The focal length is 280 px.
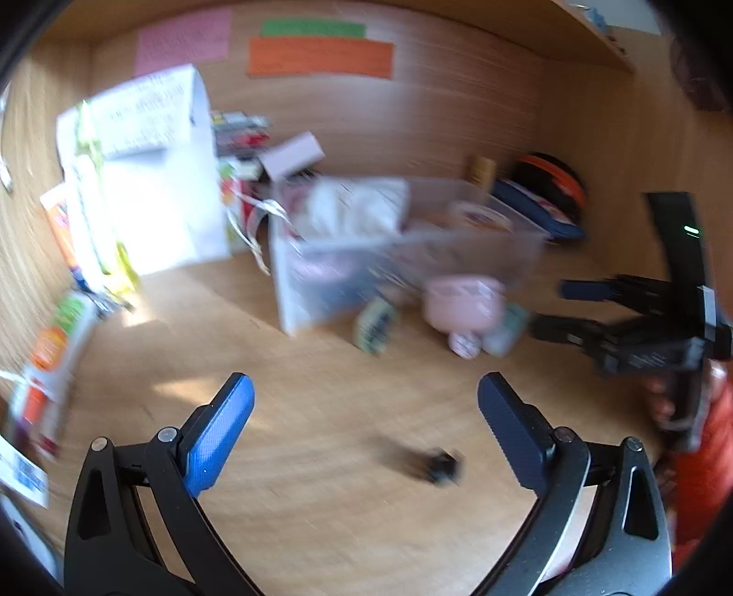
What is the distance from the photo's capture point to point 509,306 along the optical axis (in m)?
0.24

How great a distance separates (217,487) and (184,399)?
0.07m

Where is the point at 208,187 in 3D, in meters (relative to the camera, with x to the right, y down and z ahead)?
(-0.168, -0.115, 0.248)

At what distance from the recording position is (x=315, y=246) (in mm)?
175

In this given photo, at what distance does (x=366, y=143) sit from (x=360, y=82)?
0.10 meters

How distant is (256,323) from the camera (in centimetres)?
22.2

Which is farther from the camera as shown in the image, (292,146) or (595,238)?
(595,238)

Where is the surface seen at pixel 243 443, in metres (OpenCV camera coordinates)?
(-0.074, 0.088, 0.141)

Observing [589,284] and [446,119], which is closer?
[589,284]

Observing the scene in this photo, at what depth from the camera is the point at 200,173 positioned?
0.769 feet

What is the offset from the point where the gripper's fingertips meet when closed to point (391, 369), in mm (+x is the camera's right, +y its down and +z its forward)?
(17, 17, 66)

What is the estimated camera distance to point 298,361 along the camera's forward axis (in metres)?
0.20

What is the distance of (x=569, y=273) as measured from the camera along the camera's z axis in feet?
1.08

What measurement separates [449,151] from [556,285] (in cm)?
29.2

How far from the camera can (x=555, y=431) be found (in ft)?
0.21

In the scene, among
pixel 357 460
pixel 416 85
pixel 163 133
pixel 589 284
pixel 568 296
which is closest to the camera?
pixel 357 460

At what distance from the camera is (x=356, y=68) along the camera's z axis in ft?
1.02

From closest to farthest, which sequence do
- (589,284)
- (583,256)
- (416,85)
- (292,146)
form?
(589,284), (292,146), (416,85), (583,256)

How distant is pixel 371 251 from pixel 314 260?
0.131 ft

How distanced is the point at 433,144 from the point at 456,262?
0.30 metres

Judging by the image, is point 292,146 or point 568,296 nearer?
point 568,296

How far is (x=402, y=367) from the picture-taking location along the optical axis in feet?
0.65

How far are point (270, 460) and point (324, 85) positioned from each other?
1.428ft

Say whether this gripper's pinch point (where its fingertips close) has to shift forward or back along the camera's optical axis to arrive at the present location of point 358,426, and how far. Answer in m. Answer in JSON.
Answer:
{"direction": "forward", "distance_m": 0.029}

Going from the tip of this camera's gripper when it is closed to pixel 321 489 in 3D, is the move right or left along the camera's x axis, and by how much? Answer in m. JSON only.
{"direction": "left", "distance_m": 0.024}

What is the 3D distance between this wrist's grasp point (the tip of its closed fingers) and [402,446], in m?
0.06

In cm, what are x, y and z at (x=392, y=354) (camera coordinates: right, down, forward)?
(1.9, 4.3, 20.8)
